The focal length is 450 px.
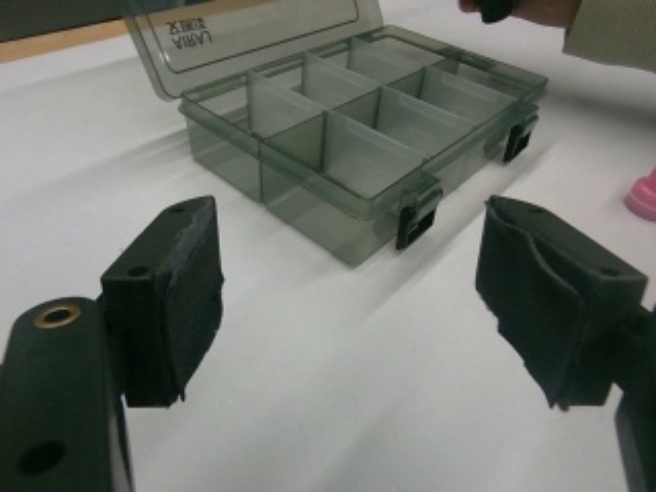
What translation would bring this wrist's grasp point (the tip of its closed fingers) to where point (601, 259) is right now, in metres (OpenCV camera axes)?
(0.039, -0.004, -0.036)

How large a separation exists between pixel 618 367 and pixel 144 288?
0.078 metres

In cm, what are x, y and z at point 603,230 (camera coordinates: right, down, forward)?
(15.1, -0.8, 24.5)

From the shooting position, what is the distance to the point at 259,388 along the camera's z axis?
15.9 centimetres

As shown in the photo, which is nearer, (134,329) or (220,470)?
(134,329)

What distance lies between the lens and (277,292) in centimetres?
19.3

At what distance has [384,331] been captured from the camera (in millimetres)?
183

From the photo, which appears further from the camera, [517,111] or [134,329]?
[517,111]

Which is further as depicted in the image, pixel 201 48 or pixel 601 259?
pixel 201 48

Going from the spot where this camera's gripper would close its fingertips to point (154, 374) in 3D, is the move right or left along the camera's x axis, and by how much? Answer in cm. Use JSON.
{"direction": "left", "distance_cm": 3.7}

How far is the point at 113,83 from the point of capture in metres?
0.326

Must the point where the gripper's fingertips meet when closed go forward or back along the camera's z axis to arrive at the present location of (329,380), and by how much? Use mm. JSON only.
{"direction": "forward", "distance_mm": 51}

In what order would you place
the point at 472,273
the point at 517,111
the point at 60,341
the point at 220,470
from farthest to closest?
the point at 517,111 > the point at 472,273 > the point at 220,470 > the point at 60,341

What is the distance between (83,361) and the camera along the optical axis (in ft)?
0.195

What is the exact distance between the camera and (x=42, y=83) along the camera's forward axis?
31.6cm

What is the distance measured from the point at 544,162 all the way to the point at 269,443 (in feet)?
0.818

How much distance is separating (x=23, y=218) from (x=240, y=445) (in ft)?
0.525

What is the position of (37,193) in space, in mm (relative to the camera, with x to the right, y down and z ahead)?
(-152, -27, 227)

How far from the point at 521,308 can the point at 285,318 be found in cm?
11.0

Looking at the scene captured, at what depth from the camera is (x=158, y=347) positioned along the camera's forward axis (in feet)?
0.237

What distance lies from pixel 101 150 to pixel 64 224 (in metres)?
0.067

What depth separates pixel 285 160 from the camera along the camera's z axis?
0.645 ft

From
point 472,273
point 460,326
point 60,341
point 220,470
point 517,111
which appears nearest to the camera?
point 60,341

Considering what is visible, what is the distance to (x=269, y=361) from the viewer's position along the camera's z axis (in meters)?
0.167

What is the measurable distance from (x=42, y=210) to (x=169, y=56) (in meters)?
0.105

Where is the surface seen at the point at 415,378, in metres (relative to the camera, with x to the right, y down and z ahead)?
(0.033, 0.050, 0.167)

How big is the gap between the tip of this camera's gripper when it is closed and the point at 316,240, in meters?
0.104
